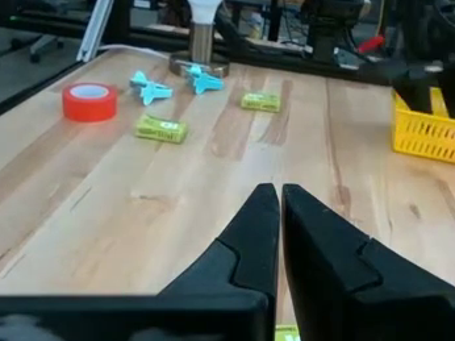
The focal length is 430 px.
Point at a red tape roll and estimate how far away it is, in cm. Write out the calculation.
Location: (88, 98)
Edge pixels: (63, 102), (116, 102)
Span in pixels = 116 - 63 = 53 px
Physical span ≈ 5.7 cm
Depth = focal length × physical span / span in pixels = 430 × 5.7 / 53 = 46.2 cm
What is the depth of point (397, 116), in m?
0.48
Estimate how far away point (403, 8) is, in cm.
47.5
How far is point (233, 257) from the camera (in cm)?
6.8
